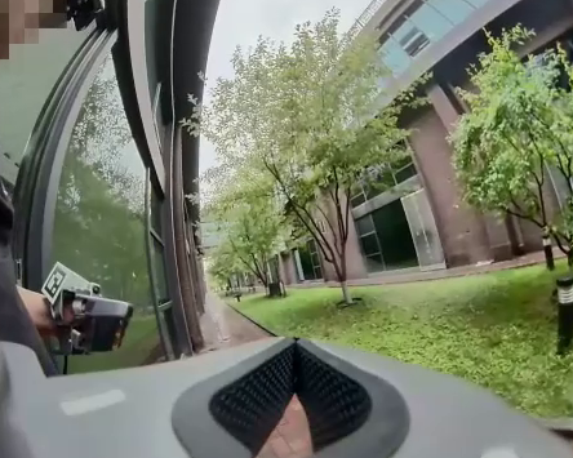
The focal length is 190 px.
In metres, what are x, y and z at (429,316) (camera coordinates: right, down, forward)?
(1.937, 1.168, 2.110)

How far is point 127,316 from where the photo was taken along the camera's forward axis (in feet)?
0.833

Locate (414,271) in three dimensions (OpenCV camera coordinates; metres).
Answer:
(4.419, 1.412, 5.832)

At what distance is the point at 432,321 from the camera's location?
191.3 cm

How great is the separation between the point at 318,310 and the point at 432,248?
13.934ft

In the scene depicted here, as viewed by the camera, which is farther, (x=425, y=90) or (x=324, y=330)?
(x=425, y=90)

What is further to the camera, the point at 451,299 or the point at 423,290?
the point at 423,290

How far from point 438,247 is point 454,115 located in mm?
3918

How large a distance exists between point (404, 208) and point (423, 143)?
223.1 cm

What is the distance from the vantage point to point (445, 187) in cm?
473.9

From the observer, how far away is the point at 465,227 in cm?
430.0

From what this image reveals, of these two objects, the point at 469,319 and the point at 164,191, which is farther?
the point at 164,191

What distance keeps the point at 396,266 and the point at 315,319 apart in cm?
456.4

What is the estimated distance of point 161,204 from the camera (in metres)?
2.838

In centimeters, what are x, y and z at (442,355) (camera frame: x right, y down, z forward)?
(136.8, 109.5, 121.4)

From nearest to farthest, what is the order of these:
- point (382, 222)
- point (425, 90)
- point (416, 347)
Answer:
point (416, 347), point (425, 90), point (382, 222)

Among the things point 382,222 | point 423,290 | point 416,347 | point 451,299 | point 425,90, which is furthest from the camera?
point 382,222

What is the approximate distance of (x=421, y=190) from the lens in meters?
5.482

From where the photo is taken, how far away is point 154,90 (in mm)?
2165

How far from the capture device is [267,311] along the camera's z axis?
551.0cm

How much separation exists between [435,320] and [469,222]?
13.595 feet

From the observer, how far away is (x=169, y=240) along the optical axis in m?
2.766

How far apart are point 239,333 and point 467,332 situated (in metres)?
4.067
